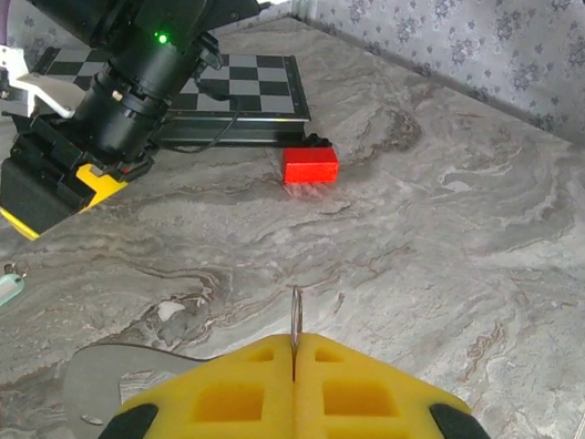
Is it wrong to say that the small red block seen at [306, 165] sits right of the marble from the camera's point of view? yes
To crop the small red block seen at [306, 165] out of this picture while leaving the marble in, which edge, right or left, should the crop come from? left
If you pan a magnifier upward starting at the photo's bottom edge, which of the marble or the small red block seen at [306, 165] does it pass over first? the marble
